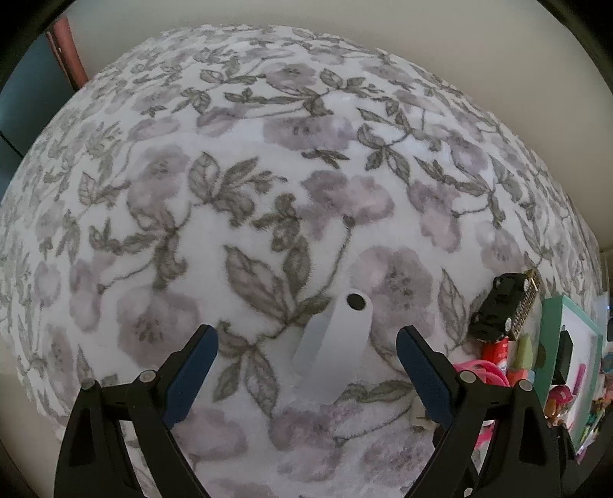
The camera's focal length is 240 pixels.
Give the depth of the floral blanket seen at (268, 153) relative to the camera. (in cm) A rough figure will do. 17 centimetres
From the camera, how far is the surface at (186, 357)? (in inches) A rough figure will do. 3 inches
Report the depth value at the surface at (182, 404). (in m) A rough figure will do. 0.07 metres
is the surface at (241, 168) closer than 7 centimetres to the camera no
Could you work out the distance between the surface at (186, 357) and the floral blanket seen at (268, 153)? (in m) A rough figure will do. 0.15 metres
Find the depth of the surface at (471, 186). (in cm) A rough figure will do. 18 centimetres
